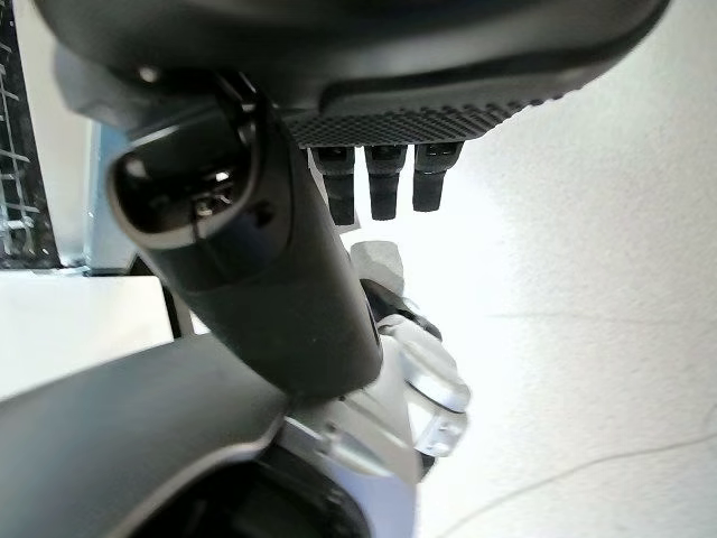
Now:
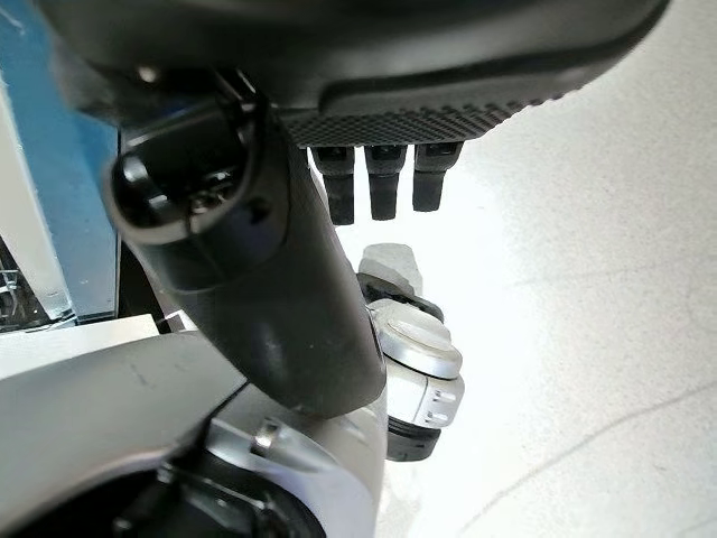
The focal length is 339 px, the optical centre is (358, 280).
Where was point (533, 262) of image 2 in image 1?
[542, 305]
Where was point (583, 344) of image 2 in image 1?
[573, 394]
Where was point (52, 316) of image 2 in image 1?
[63, 262]
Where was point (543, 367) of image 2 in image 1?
[530, 408]
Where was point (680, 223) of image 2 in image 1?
[692, 298]
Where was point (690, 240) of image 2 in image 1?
[698, 316]
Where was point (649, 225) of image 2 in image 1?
[661, 293]
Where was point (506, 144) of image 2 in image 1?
[541, 184]
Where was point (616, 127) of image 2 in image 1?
[651, 191]
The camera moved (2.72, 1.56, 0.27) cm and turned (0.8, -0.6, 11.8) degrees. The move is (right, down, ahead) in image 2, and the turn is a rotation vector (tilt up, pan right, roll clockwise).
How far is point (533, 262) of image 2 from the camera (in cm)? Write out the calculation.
Same point in image 1: (542, 305)
Lens distortion: small
Corrected for the turn = (542, 305) rotated by (-0.8, 0.6, -11.8) degrees = (548, 271)
Shift in x = 548 - 533 = 15 px
Pixels from centre = 548 - 358 = 190 px
Depth = (focal length * move right - pixels from centre * move ahead) / shift = (339 * 2.72 - 190 * 0.27) / 15 = (922.08 - 51.3) / 15 = 870.78 / 15 = 58.1 cm
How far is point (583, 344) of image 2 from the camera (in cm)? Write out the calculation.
Same point in image 1: (573, 394)
Lens distortion: small
Corrected for the turn = (573, 394) rotated by (-0.8, 0.6, -11.8) degrees = (598, 353)
Shift in x = 598 - 583 = 15 px
Pixels from centre = 598 - 358 = 240 px
Depth = (focal length * move right - pixels from centre * move ahead) / shift = (339 * 2.72 - 240 * 0.27) / 15 = (922.08 - 64.8) / 15 = 857.28 / 15 = 57.2 cm
